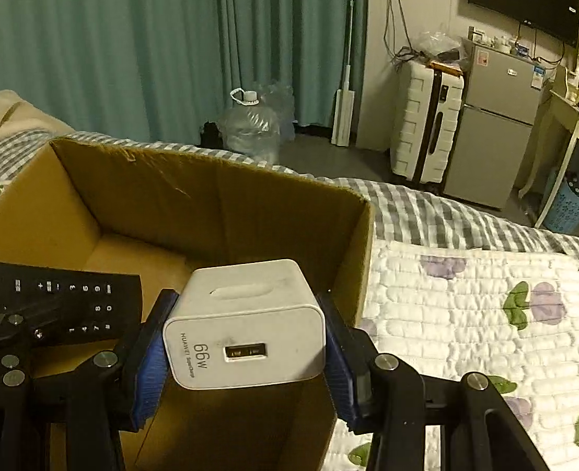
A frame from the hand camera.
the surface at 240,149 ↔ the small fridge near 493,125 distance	1.24 metres.
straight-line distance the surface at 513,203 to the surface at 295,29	1.68 metres.
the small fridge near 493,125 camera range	1.26 metres.
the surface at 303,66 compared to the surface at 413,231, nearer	The surface at 413,231.
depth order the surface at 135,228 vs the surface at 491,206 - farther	The surface at 491,206.
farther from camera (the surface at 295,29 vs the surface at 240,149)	The surface at 295,29.
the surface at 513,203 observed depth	1.60 metres.
